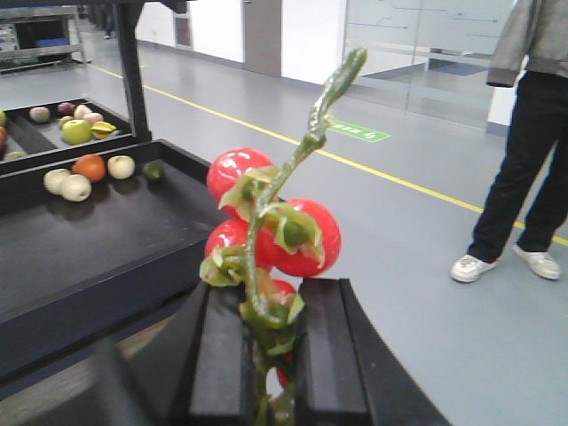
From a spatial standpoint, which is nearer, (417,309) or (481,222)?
(417,309)

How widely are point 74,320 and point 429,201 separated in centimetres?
237.6

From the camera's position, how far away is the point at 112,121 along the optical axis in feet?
6.164

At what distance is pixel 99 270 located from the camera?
982 millimetres

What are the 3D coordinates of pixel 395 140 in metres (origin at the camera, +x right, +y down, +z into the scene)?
(1.068, -0.463, 3.831)

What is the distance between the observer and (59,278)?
0.961 meters

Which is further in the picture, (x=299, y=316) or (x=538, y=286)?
(x=538, y=286)

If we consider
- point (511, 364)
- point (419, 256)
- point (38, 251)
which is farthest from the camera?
point (419, 256)

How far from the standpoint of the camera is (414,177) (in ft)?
10.223

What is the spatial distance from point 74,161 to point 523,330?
1793 millimetres

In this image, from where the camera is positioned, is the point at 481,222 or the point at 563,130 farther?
the point at 481,222

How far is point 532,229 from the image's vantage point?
214.7 centimetres

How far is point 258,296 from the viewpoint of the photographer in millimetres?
103

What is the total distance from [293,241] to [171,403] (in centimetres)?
5.2

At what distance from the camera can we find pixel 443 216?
2593mm

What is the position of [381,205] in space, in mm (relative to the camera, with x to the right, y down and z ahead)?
(673, 74, 2725)

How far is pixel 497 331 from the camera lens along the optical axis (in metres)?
1.758

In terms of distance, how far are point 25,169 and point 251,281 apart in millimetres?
1542

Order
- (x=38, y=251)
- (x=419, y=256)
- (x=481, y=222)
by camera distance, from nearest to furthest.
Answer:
(x=38, y=251), (x=481, y=222), (x=419, y=256)

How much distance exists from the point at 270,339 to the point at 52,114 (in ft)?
7.364

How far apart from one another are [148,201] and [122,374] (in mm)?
1257

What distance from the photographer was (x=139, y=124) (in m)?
1.546

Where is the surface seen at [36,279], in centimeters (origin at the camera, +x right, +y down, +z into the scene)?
(-51.2, 18.6, 95.8)
